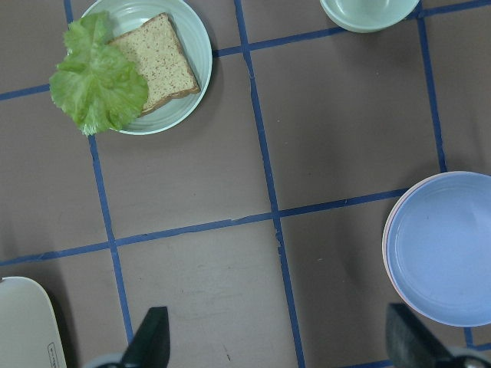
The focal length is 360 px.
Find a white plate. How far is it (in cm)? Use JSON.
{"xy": [128, 14], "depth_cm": 50.4}
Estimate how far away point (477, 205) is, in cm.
49.0
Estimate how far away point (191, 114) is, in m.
0.513
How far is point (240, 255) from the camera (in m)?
0.517
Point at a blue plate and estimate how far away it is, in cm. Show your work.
Location: (437, 233)
Edges: (436, 175), (436, 320)
Span in pixels = 320 − 175 = 145 px
Actual span ≈ 19.7 cm
Distance from the camera = focal length × actual span / span in pixels = 360 × 19.7 / 145 = 48.9 cm
